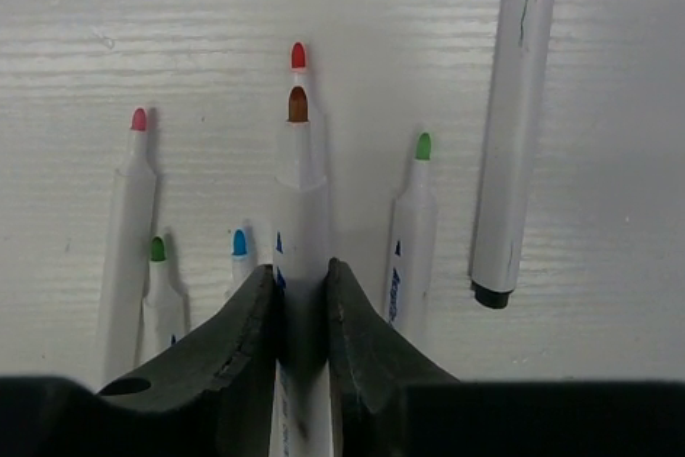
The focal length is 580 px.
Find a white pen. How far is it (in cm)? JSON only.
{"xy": [526, 16], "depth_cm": 15.5}
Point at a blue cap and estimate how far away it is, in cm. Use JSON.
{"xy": [238, 235], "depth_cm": 17.6}
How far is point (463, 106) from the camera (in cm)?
16.5
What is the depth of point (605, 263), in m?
0.173
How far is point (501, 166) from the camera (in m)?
0.164
